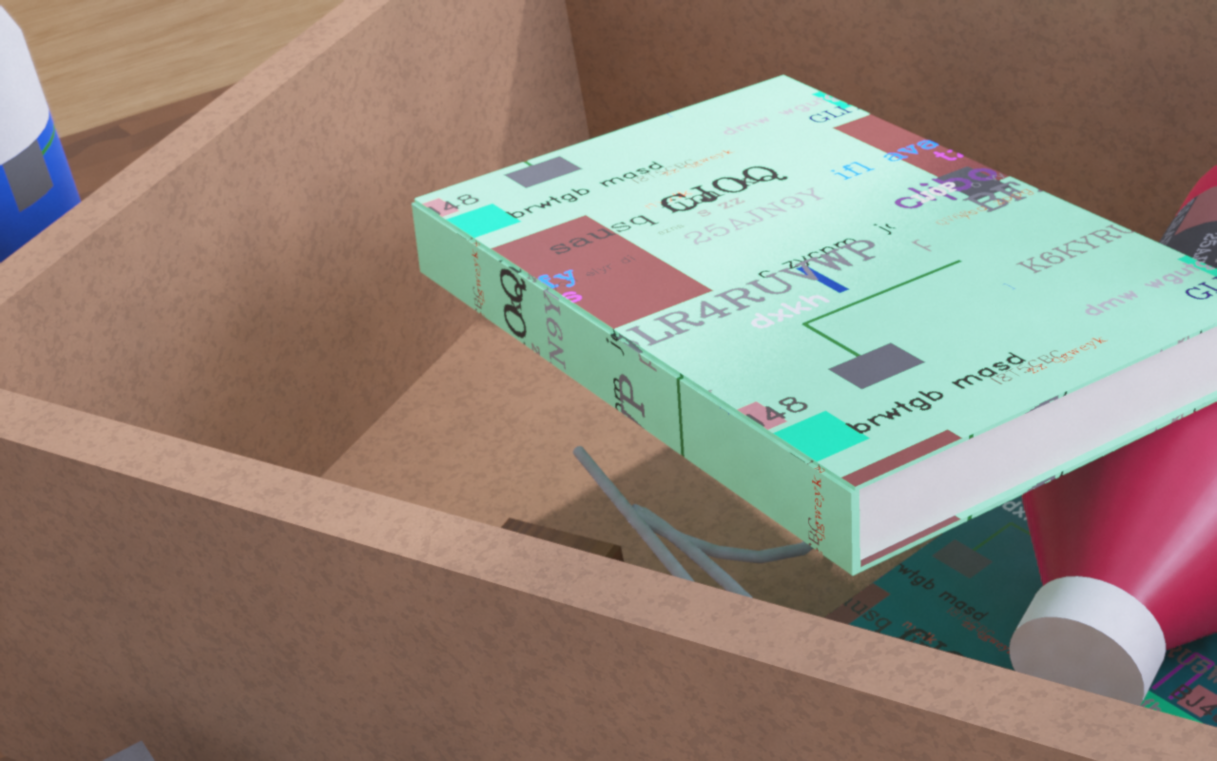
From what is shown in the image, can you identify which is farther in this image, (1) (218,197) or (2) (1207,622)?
(1) (218,197)

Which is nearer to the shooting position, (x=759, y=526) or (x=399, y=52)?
(x=759, y=526)

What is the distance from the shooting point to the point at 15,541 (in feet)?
1.58

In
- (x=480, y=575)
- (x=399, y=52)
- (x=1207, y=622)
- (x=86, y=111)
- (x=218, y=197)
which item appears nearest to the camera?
(x=480, y=575)

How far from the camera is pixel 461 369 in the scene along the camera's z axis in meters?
0.66

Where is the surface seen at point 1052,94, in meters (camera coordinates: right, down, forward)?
(0.129, -0.083, 0.611)

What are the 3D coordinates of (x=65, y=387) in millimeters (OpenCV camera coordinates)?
(-136, 2, 526)

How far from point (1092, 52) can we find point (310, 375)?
0.24m

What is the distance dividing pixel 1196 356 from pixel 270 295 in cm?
25.9

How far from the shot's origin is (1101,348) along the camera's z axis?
1.449 feet

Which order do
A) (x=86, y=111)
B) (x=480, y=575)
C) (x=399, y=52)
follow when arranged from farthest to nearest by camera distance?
(x=86, y=111) > (x=399, y=52) > (x=480, y=575)

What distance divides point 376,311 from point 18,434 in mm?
187

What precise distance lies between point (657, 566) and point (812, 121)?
12.6 centimetres

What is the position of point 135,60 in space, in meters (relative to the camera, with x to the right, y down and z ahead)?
(-0.671, -0.454, 2.986)

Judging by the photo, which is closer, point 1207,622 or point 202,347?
point 1207,622

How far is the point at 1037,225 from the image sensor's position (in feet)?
1.62

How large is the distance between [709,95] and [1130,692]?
0.29 metres

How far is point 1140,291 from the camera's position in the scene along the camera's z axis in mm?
462

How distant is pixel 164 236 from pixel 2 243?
6.3cm

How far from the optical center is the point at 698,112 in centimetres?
56.5

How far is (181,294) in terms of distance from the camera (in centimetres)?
55.6

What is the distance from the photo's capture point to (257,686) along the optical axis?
1.514ft

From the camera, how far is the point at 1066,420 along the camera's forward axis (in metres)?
0.43
